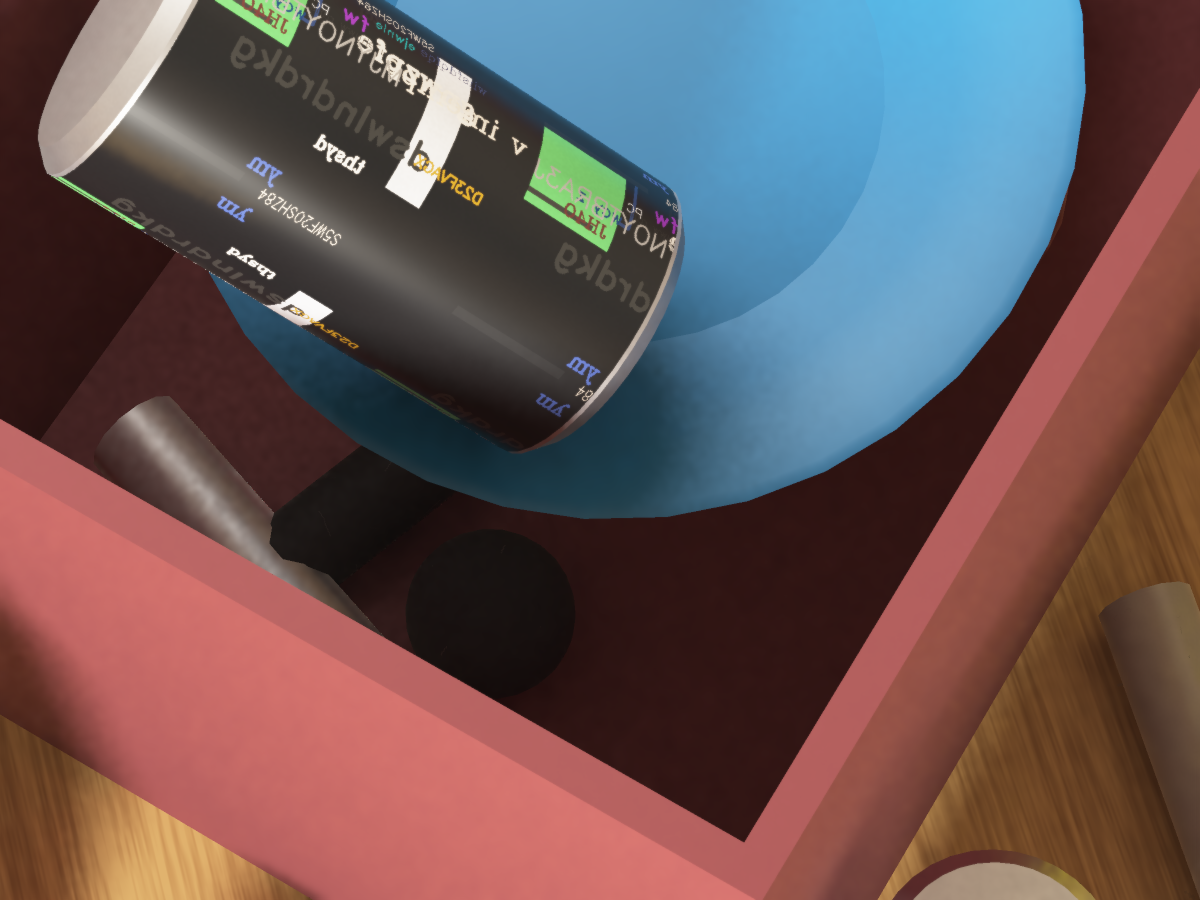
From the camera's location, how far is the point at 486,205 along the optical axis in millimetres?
667

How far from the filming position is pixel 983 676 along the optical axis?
0.797 metres

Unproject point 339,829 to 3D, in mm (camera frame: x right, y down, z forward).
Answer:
(-59, 86, 755)

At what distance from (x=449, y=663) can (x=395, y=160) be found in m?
0.203

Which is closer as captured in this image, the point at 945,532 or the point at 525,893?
the point at 945,532

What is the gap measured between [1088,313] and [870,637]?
0.081 m

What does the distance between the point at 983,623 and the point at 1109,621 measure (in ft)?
0.407

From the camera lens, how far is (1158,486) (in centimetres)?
88.2

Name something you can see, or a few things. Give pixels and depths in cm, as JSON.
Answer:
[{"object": "ball", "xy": [491, 611], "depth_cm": 82.3}]

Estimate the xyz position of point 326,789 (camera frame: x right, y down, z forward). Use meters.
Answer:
(-0.060, 0.074, 0.728)

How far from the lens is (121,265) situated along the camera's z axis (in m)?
0.879

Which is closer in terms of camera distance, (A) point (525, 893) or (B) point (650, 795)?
(B) point (650, 795)

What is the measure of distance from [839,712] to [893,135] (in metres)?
0.170

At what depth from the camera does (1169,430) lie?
0.888 meters

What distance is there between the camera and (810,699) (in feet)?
2.809

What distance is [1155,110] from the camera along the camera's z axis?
36.33 inches

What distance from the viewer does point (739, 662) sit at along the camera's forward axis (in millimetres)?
860

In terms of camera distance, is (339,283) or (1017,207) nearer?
(339,283)
